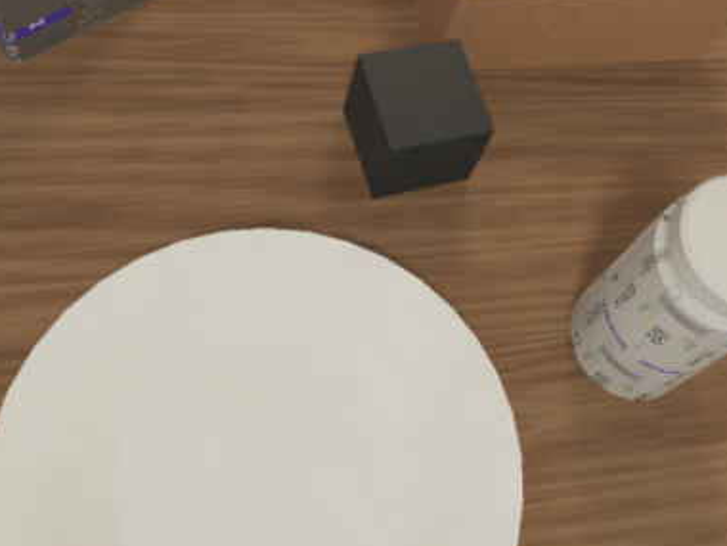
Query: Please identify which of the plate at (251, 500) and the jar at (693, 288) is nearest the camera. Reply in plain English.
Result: The jar is closer to the camera.
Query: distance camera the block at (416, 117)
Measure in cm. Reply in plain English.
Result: I'd say 44.8 centimetres.
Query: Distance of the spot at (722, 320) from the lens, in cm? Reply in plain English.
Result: I'd say 37.1 centimetres.
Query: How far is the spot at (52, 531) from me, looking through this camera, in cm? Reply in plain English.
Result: 40.0 centimetres.
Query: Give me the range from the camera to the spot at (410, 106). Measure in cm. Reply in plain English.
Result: Close to 44.9 centimetres.
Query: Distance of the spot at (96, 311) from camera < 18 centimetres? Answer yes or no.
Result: no
